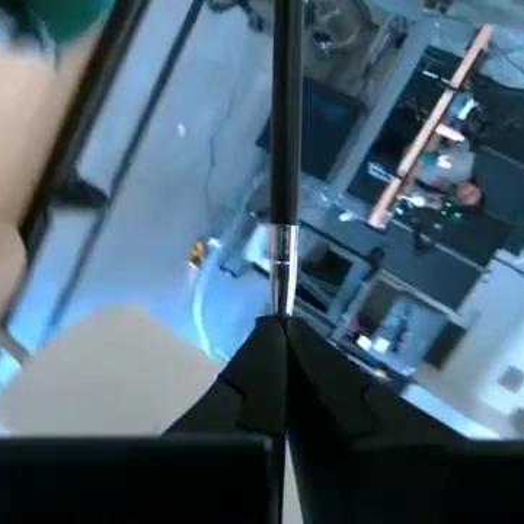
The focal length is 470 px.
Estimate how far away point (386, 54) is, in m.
2.991
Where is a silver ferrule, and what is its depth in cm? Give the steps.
Location: (283, 271)
Edges: (284, 226), (284, 315)
Size in pixels = 315 - 226 = 89 px
True size ≈ 1.9 cm
Distance from the camera = focal length × true size / size in pixels = 470 × 1.9 / 89 = 10.0 cm
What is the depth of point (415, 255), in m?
3.468
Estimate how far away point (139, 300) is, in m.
2.665
